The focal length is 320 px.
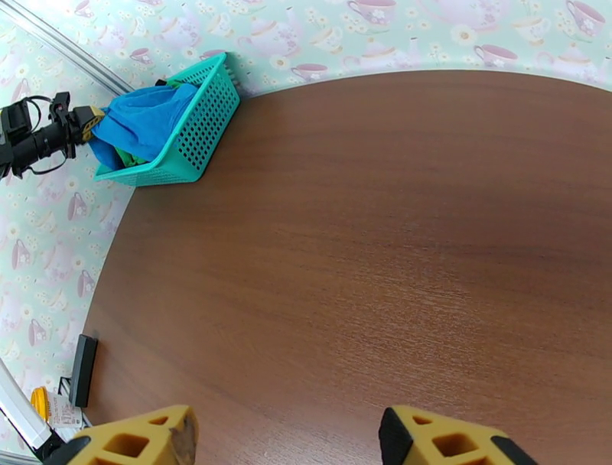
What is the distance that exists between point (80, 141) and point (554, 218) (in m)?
0.69

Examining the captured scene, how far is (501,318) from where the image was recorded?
0.748 ft

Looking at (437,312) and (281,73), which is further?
(281,73)

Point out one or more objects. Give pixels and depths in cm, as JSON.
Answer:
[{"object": "blue garment", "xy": [141, 115], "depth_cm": 47.3}]

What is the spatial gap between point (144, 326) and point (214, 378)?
0.18 meters

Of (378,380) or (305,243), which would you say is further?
(305,243)

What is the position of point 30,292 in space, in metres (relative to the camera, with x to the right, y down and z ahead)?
(-0.609, 0.085, 0.530)

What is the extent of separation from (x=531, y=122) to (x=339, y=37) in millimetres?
309

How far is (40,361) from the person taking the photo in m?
0.55

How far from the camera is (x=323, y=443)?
265mm

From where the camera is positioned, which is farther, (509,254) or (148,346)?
(148,346)

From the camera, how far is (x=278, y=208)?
1.328ft

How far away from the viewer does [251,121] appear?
20.41 inches

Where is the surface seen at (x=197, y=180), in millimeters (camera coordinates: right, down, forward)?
(-172, -128, 529)

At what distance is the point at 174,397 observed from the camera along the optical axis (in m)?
0.38

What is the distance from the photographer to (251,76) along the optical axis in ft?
1.80

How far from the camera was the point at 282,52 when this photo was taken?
0.47 metres

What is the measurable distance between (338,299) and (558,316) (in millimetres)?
218
